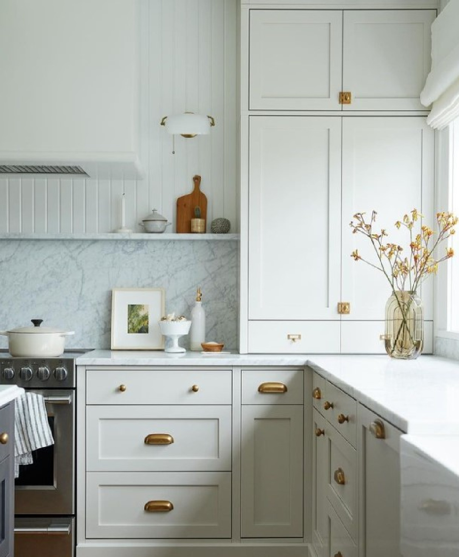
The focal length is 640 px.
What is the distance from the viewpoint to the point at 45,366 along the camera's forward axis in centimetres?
286

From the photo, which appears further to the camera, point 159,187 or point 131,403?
point 159,187

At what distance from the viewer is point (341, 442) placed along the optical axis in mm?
2205

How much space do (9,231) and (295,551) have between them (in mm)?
2175

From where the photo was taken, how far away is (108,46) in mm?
3018

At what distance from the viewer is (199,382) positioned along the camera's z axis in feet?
9.50

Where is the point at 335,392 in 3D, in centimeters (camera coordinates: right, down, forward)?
(38, 41, 230)

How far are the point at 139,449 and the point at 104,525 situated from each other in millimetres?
374

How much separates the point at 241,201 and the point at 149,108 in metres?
0.83

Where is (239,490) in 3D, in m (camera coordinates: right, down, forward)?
(0.04, 0.96, 2.89)

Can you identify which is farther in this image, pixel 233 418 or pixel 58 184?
pixel 58 184

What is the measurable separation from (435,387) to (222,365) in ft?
3.63

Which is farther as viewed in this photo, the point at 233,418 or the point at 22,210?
the point at 22,210

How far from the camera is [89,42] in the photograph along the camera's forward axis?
3012 millimetres

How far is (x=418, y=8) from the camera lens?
3123 millimetres

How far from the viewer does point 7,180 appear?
3459 millimetres

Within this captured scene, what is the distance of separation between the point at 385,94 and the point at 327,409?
1.61 m

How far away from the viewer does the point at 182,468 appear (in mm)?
2881

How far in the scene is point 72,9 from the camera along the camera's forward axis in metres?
3.00

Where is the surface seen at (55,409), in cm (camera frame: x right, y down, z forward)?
(-78, 58, 285)

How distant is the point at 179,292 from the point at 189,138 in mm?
850
